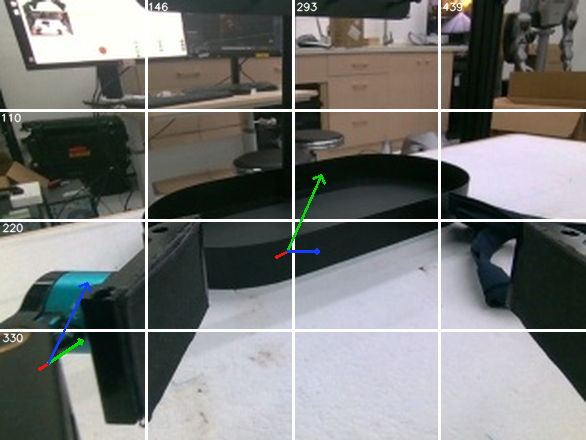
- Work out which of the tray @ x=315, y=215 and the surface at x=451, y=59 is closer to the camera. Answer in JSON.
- {"result": "tray @ x=315, y=215"}
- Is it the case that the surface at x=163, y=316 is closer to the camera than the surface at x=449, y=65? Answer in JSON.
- {"result": true}
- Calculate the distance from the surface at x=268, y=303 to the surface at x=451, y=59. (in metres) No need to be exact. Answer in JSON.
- {"result_m": 3.8}
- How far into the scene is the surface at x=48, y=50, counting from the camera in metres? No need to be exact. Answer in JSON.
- {"result_m": 1.4}
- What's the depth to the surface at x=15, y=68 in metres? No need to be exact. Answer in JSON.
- {"result_m": 2.6}
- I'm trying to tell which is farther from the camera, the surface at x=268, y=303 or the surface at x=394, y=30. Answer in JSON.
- {"result": "surface at x=394, y=30"}
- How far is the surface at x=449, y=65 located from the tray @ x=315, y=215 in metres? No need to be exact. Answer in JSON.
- {"result_m": 3.7}
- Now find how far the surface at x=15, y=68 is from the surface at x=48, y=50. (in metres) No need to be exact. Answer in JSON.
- {"result_m": 1.5}
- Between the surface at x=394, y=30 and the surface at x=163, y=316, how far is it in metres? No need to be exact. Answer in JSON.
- {"result_m": 3.8}
